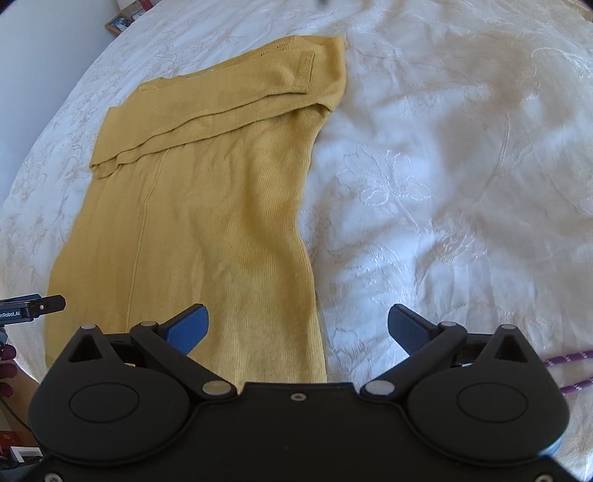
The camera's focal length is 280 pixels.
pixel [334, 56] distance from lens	272 millimetres.
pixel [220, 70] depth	328 millimetres.
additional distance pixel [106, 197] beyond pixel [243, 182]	65 millimetres.
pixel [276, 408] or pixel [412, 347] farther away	Pixel [412, 347].
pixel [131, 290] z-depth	232 millimetres.
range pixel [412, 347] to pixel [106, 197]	387 millimetres.
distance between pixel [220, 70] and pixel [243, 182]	225 millimetres.
